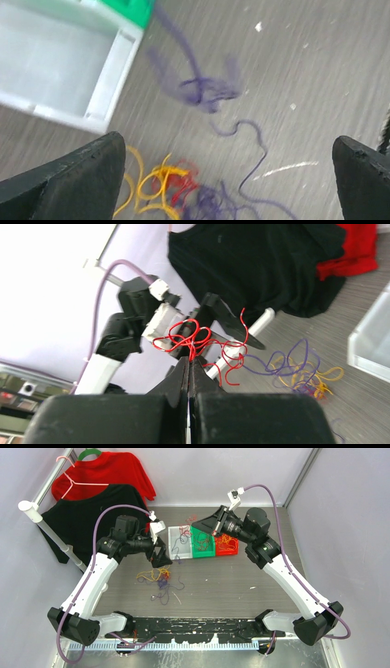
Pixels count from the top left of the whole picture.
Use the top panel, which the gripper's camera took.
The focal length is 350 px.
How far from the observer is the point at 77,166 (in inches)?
4.31

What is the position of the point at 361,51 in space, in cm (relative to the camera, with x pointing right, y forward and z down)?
(21.2, 41.9, -7.5)

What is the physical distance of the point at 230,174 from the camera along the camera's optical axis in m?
0.40

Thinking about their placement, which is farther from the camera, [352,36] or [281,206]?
[352,36]

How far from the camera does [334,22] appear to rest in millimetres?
423

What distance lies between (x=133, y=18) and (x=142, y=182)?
0.586ft

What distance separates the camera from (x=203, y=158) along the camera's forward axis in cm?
39.9

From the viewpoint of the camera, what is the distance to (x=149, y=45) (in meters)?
0.42

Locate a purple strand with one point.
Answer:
(188, 51)

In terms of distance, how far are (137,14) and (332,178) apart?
0.29 metres

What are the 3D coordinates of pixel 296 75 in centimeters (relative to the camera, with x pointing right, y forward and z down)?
(12.4, 41.3, -4.2)

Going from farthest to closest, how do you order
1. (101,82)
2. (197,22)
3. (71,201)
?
(197,22)
(101,82)
(71,201)

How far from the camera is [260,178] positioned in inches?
15.63

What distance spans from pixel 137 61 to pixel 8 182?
0.33 m

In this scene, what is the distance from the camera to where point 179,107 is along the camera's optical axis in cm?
40.7

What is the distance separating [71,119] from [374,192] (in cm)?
29.5

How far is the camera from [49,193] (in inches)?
3.66

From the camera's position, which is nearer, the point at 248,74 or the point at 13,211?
the point at 13,211
